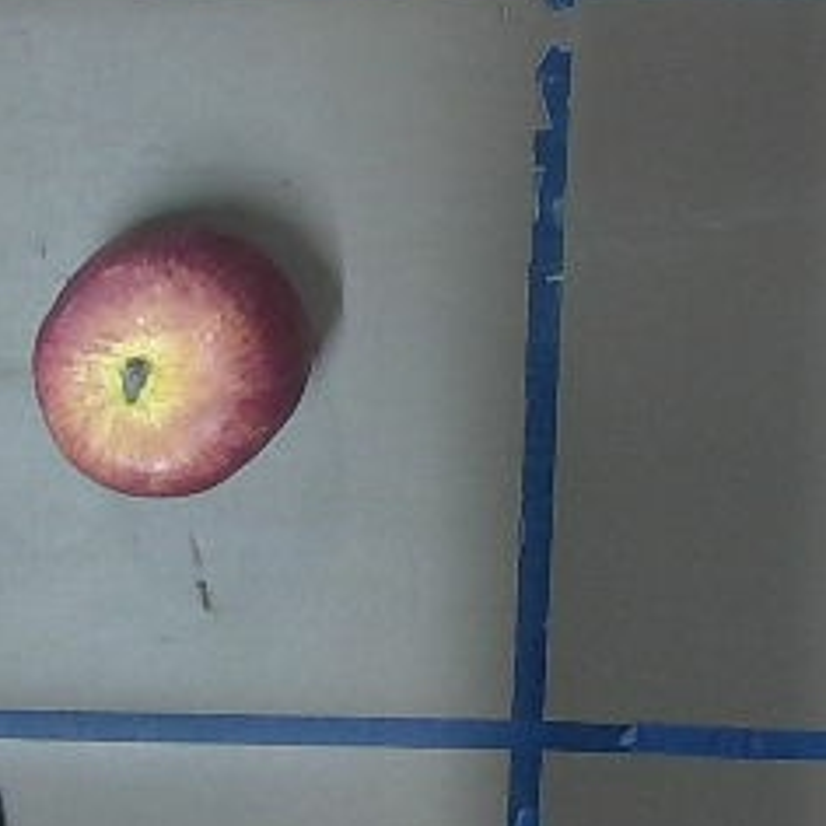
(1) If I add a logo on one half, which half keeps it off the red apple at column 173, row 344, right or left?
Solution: right
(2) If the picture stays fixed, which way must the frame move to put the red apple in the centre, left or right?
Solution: left
